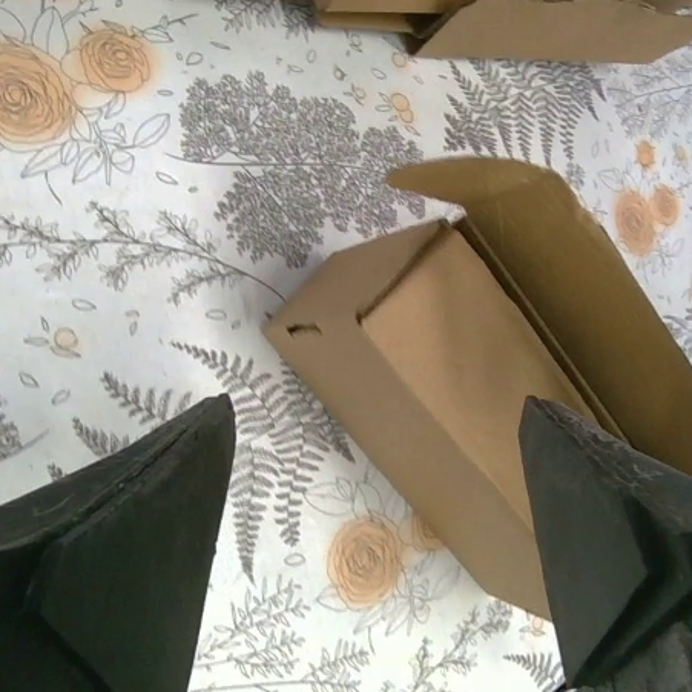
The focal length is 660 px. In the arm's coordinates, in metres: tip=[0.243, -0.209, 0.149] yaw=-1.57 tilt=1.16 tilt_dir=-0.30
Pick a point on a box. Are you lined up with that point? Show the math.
Box: pixel (470, 315)
Going straight down, the gripper lands at: (187, 433)
Gap right in the picture ≈ 0.062 m
Gap up in the picture ≈ 0.038 m
Picture right, in the arm's axes = (cos(yaw), sin(yaw)) = (cos(-1.57), sin(-1.57)) = (0.001, -1.000)
Picture up, in the arm's axes = (-sin(yaw), cos(yaw)) = (1.000, 0.001)
Move = gap right × picture right + gap up × picture up = 0.062 × (0.001, -1.000) + 0.038 × (1.000, 0.001) = (0.038, -0.062) m
New position = tip + move = (0.243, -0.209) + (0.038, -0.062) = (0.281, -0.271) m
Distance to move = √(0.038² + (-0.062)²) = 0.073 m
Lined up (within 0.02 m)? 0.073 ≥ 0.02, so no
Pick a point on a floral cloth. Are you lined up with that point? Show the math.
Floral cloth: pixel (68, 154)
Going straight down, the gripper lands at: (187, 433)
Gap right in the picture ≈ -0.054 m
Gap up in the picture ≈ 0.104 m
Picture right, in the arm's axes = (cos(yaw), sin(yaw)) = (cos(-1.57), sin(-1.57)) = (0.001, -1.000)
Picture up, in the arm's axes = (-sin(yaw), cos(yaw)) = (1.000, 0.001)
Move = gap right × picture right + gap up × picture up = -0.054 × (0.001, -1.000) + 0.104 × (1.000, 0.001) = (0.104, 0.054) m
New position = tip + move = (0.243, -0.209) + (0.104, 0.054) = (0.347, -0.155) m
Distance to move = √(0.104² + 0.054²) = 0.117 m
Lined up (within 0.02 m)? 0.117 ≥ 0.02, so no
